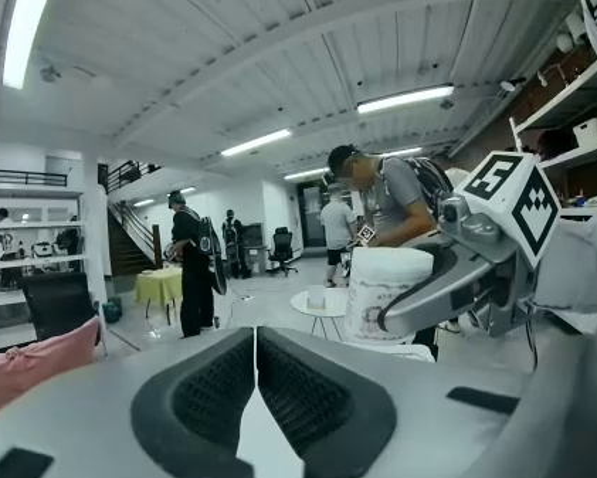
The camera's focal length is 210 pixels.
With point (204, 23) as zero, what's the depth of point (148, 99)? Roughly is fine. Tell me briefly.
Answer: by 0.8 m
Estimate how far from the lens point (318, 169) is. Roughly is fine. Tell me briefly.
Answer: Roughly 5.6 m from the viewpoint.
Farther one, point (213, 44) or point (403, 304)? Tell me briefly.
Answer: Point (213, 44).
